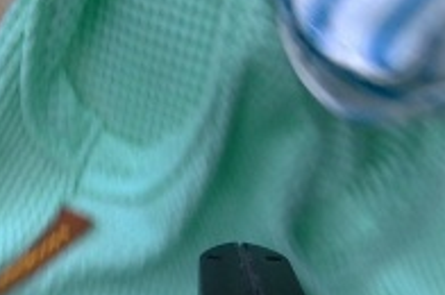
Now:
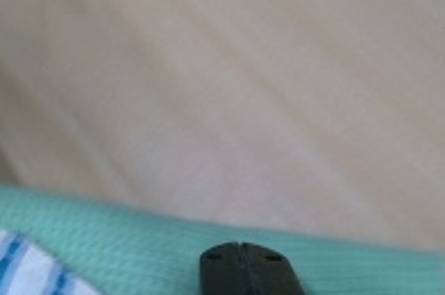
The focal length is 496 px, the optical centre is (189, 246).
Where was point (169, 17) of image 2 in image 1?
hidden
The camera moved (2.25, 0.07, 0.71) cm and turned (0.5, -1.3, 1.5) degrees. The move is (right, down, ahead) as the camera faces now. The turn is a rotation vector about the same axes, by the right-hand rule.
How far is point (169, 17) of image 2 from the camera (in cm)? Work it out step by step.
In image 1: hidden, so can't triangulate
Estimated depth ≈ 17.3 cm
